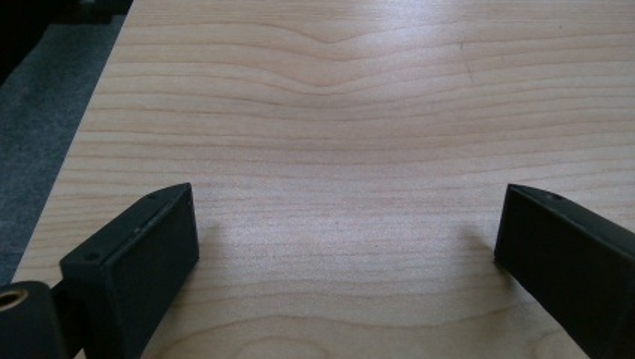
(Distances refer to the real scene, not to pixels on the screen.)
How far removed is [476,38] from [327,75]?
0.07 m

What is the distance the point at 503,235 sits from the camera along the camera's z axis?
0.08 m

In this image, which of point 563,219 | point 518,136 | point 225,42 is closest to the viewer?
point 563,219

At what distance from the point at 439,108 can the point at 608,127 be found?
6.2 cm

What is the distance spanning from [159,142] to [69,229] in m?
0.04

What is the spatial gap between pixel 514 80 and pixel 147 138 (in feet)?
0.47

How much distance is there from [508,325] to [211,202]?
94 mm

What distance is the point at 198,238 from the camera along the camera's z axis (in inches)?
3.88

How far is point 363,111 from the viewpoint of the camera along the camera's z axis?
12.2cm

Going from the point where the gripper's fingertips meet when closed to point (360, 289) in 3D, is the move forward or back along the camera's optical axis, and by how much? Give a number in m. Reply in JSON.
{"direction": "back", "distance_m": 0.020}

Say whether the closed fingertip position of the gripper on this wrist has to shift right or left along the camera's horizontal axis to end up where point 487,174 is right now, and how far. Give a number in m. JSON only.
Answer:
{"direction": "right", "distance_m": 0.048}

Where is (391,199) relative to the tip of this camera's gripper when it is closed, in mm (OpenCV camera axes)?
(14, 0, -7)

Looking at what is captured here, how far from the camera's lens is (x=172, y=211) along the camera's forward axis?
7.3cm

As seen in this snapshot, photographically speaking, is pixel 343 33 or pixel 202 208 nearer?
pixel 202 208

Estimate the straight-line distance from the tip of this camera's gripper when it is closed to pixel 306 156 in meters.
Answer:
0.02

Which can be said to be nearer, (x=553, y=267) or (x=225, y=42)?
(x=553, y=267)

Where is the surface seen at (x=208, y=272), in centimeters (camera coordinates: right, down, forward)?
(-3.1, 2.8, 9.4)

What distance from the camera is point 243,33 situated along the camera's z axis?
0.463ft

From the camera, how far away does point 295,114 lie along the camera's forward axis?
0.12m

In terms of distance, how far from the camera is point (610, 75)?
0.13m

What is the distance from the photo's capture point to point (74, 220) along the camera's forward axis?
102mm

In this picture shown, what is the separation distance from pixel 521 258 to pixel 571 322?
0.052ft

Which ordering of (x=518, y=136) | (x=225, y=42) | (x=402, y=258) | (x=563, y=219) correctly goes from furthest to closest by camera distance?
(x=225, y=42) > (x=518, y=136) > (x=402, y=258) > (x=563, y=219)

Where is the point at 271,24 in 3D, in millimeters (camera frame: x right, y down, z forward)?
(-20, -69, 144)

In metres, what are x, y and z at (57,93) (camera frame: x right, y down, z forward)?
(-0.641, -0.212, 0.798)

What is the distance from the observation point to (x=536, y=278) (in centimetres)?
7.4
